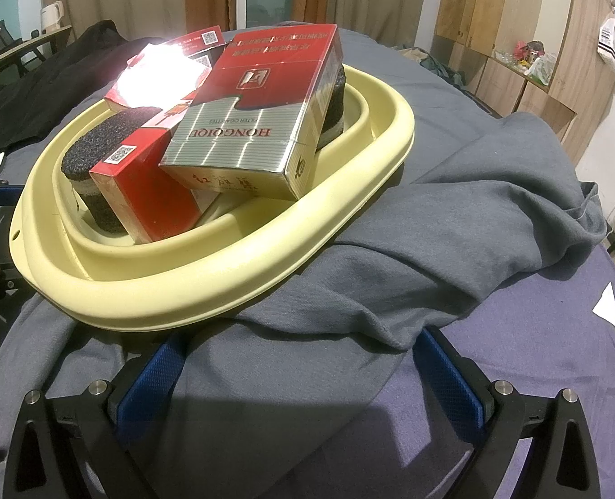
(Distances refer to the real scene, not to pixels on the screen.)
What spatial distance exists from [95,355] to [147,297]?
6.7cm

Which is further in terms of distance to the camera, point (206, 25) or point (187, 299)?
point (206, 25)

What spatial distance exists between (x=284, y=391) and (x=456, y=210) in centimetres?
10.4

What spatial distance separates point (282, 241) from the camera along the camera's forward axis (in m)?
0.082

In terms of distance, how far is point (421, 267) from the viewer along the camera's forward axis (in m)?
0.097

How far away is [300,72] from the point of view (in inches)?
3.64

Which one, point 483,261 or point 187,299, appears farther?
point 483,261

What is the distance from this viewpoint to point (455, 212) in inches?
4.31

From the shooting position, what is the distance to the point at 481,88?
129.6cm

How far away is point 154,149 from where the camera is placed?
0.091 meters

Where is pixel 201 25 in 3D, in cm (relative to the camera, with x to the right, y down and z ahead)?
(-53.0, -115.2, 99.7)

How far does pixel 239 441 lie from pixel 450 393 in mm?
77

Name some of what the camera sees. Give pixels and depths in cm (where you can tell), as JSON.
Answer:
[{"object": "crumpled grey garment", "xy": [455, 229], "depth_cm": 10.3}, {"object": "red-and-silver pack", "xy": [260, 113], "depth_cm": 9.0}, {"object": "purple sheet", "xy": [537, 340]}]

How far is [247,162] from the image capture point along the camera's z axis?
0.084 m

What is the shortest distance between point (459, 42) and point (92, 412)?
2.161 metres

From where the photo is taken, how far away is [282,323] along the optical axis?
96 mm

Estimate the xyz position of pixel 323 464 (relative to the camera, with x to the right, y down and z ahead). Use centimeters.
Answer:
(0.7, 8.0, 8.1)
